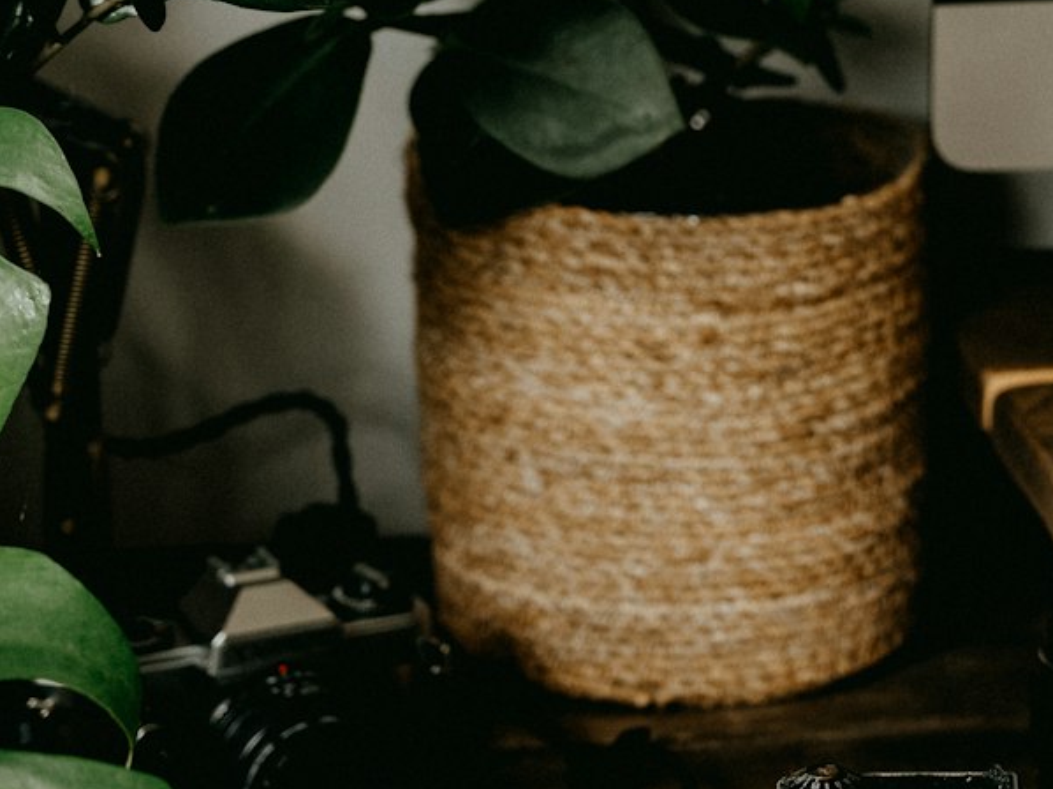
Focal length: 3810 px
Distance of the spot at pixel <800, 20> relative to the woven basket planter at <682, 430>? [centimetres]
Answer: My estimate is 16.0 cm.
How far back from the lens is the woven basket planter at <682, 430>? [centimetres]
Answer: Approximately 127.8 cm.
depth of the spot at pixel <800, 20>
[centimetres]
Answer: Around 134.6 cm.
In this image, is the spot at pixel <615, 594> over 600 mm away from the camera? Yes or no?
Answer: yes
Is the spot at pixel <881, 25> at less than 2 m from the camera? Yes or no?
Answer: yes
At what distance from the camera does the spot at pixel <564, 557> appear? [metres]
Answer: About 1.301 m.
